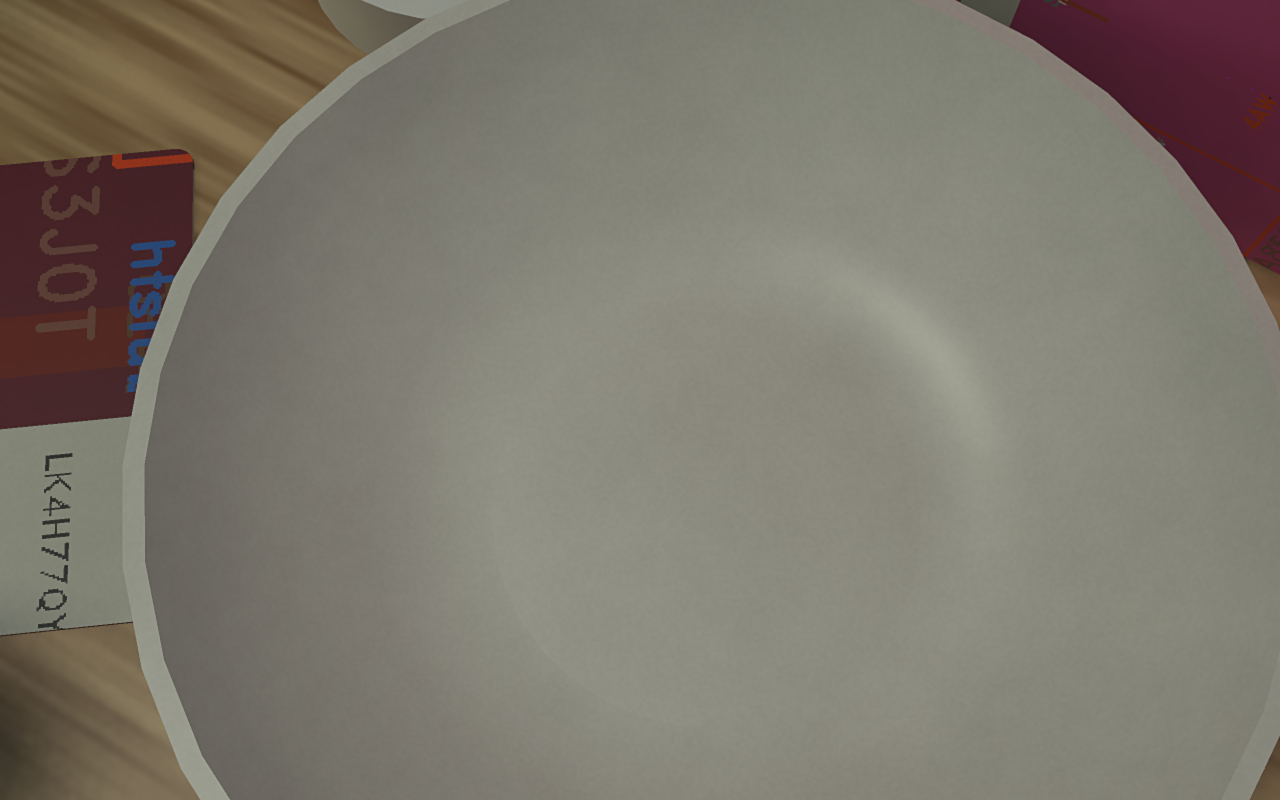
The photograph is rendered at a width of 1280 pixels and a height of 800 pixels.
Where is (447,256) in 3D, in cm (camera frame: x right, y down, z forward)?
(-3.2, -2.4, 22.6)

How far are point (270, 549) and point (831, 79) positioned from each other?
11.6 cm

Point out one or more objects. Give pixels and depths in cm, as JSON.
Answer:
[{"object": "bowl", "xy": [710, 428], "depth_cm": 22.6}]

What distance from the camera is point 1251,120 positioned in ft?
0.69

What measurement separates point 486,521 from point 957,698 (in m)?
0.08

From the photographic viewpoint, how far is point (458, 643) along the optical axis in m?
0.21

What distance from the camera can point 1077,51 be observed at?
0.22 metres

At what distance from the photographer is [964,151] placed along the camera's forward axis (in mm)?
222

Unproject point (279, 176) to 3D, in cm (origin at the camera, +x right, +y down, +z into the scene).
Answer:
(-5.4, -3.4, 20.6)

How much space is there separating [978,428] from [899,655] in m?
0.04

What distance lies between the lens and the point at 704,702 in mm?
211

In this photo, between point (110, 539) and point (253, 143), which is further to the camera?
point (253, 143)

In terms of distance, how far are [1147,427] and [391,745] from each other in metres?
0.12

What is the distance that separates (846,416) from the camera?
0.23 meters

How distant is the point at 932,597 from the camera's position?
0.710 ft

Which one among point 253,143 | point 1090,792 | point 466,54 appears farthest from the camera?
point 253,143

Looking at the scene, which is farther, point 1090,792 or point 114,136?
point 114,136

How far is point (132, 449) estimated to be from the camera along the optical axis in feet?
0.62
